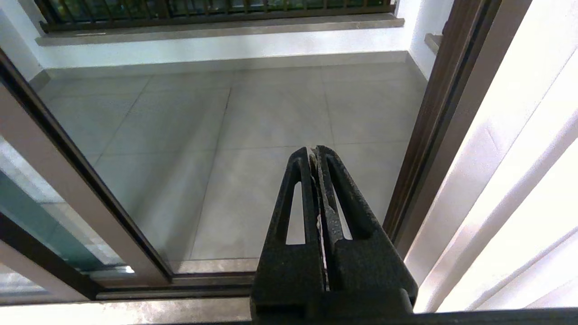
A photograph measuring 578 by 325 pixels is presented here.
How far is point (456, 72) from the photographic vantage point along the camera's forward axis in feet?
1.149

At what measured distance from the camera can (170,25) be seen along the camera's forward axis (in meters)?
1.978

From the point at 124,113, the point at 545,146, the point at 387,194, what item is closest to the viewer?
the point at 545,146

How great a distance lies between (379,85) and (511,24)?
153.3 centimetres

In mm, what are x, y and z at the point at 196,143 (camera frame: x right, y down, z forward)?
(-473, -106, 1480)

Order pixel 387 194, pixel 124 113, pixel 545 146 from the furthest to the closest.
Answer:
pixel 124 113
pixel 387 194
pixel 545 146

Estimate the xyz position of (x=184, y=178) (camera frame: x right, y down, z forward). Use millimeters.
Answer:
(-479, 65, 1334)

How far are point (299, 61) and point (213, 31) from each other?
61.2 centimetres

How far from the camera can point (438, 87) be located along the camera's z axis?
388 mm

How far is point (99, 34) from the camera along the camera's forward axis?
193.7 centimetres

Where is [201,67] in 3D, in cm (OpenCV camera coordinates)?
(-58.8, -66.0, 195.0)

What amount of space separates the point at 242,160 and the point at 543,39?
48.19 inches

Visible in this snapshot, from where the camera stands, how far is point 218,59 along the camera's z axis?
2006mm

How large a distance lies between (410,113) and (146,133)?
142.7 cm

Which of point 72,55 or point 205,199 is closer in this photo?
point 205,199

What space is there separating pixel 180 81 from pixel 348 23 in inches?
45.53

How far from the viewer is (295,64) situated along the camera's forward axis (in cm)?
191.9

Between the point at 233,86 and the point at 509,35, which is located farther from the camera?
the point at 233,86

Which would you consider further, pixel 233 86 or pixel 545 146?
pixel 233 86

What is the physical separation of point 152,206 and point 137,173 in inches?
9.24

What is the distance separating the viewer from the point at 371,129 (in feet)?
4.860

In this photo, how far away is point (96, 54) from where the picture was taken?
2.018 metres

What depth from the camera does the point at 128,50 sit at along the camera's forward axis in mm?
2009
